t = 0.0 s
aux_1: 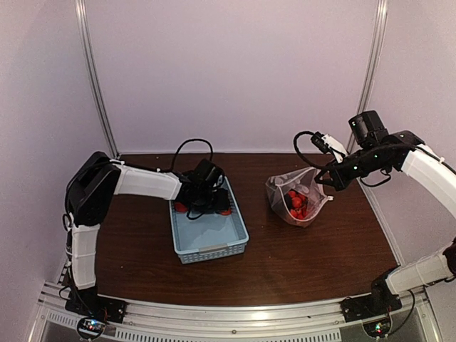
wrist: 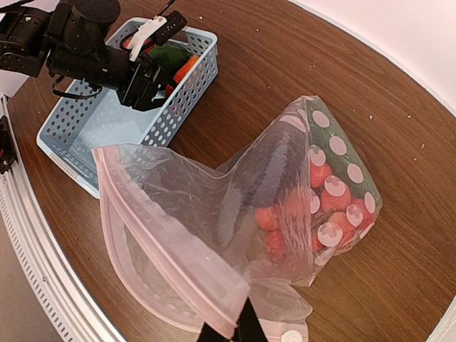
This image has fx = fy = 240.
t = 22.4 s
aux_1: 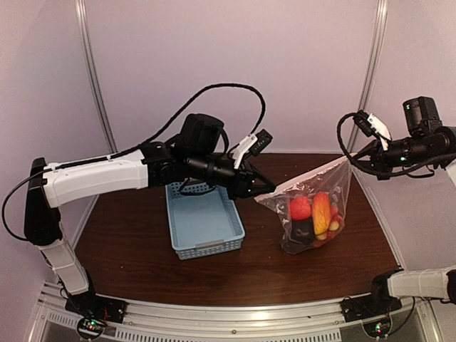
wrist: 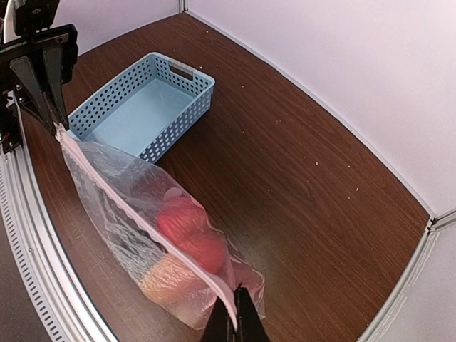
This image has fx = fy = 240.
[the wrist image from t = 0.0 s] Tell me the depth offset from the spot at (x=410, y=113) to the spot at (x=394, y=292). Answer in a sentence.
Depth difference is -7.9 centimeters.
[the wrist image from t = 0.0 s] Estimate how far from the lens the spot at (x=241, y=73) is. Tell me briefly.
40.5 centimeters.
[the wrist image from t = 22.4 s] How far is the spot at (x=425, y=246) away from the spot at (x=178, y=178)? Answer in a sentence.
It comes to 61.3 centimeters.
